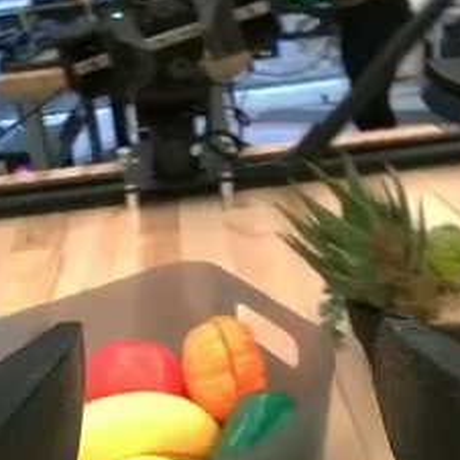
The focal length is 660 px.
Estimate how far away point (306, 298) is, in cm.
50.0
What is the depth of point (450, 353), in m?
0.088
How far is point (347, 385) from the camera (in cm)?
39.2
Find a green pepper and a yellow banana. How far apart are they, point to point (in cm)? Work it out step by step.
Green pepper: at (263, 410), depth ≈ 29.9 cm
Yellow banana: at (145, 422), depth ≈ 29.7 cm
Difference across the image ≈ 5.4 cm
Depth difference = 29.9 − 29.7 = 0.2 cm
Total distance = √(difference across the image² + depth difference²) = √(5.4² + 0.2²) = 5.4 cm
